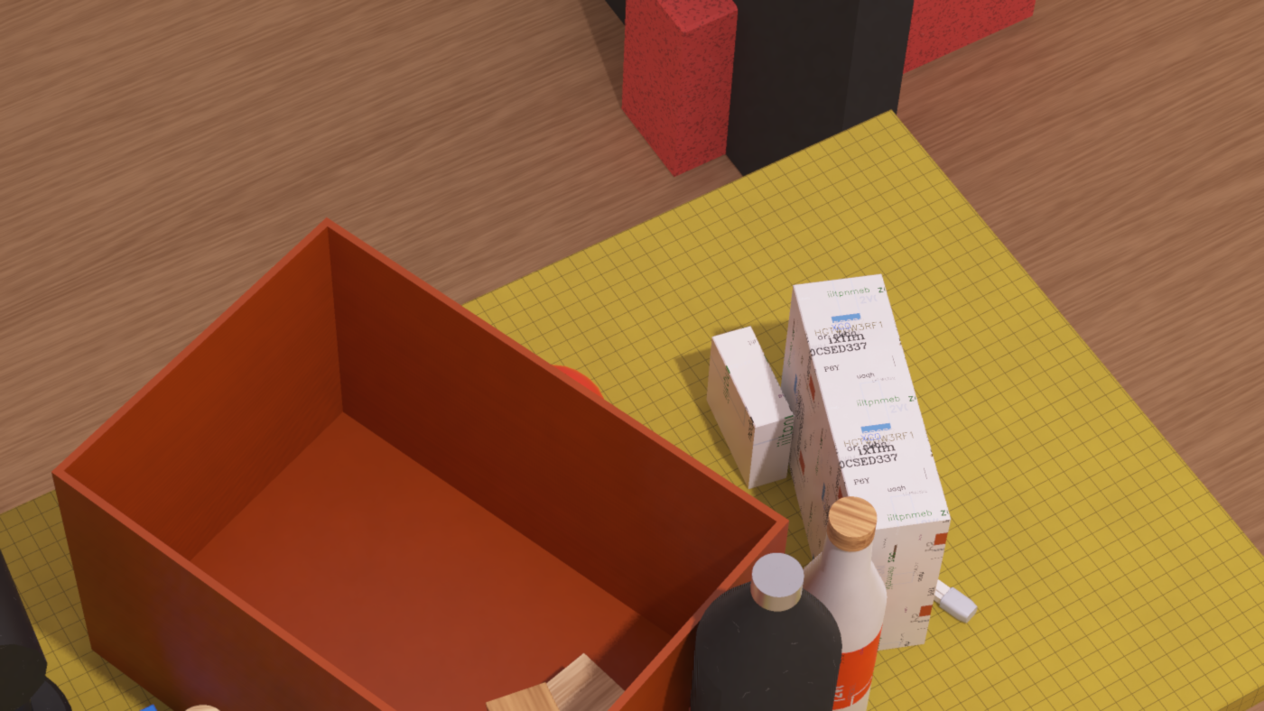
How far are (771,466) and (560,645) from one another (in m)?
0.202

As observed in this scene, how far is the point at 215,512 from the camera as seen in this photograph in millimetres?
2113

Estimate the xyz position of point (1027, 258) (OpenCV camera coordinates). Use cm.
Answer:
(45.0, -11.0, 346.8)

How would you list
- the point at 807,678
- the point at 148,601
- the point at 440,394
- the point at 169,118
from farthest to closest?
the point at 169,118
the point at 440,394
the point at 148,601
the point at 807,678

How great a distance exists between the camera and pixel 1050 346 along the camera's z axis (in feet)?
7.392

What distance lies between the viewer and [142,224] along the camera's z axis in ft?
11.349

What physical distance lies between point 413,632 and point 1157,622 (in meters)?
0.515

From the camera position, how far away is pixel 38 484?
325.1cm

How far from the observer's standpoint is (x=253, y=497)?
2.150m

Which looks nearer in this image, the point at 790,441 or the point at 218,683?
the point at 218,683

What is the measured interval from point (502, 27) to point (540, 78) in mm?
92

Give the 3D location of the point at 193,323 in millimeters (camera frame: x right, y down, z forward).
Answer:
(-485, -36, 3381)

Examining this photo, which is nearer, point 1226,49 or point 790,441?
point 790,441

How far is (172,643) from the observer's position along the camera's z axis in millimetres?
1967

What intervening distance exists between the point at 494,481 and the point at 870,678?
0.298 metres

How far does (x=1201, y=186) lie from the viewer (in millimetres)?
3537

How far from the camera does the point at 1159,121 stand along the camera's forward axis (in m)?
3.593

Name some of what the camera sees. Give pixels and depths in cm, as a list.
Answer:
- box (749, 407): 211.7 cm
